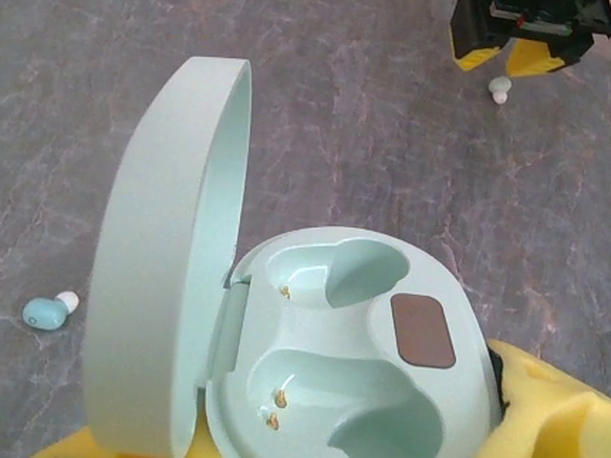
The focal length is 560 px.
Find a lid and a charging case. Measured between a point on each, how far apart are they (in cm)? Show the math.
Lid: at (165, 256), depth ~ 5.6 cm
Charging case: at (328, 353), depth ~ 7.8 cm
Offset in the image plane ~ 2.3 cm
Depth offset = 7.8 - 5.6 = 2.2 cm
Straight-line distance = sqrt(offset in the image plane**2 + depth offset**2) = sqrt(2.3**2 + 2.2**2) = 3.2 cm
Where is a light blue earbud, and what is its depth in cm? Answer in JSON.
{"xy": [44, 313], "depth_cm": 29.8}
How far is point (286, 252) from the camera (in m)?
0.099
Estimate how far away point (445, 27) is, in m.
0.550
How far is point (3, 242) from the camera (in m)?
0.329
